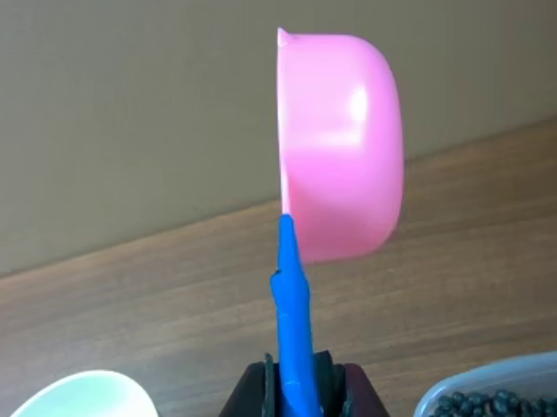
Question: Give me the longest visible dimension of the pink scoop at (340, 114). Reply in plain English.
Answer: I make the pink scoop at (340, 114) about 0.061 m.

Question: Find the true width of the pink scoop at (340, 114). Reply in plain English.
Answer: That'd be about 0.032 m.

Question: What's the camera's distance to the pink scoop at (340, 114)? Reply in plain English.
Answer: 0.129 m or so.

